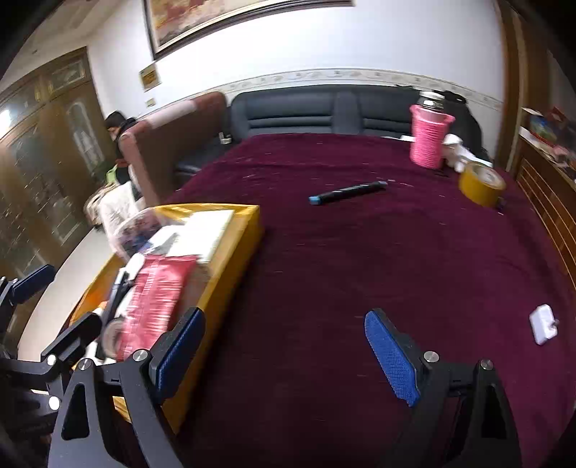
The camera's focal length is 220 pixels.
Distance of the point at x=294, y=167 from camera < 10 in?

no

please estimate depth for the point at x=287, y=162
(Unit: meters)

0.51

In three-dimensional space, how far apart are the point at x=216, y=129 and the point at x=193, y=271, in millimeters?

1686

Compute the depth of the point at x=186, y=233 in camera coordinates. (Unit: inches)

11

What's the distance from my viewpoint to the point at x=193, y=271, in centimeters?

24

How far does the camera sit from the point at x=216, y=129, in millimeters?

1538

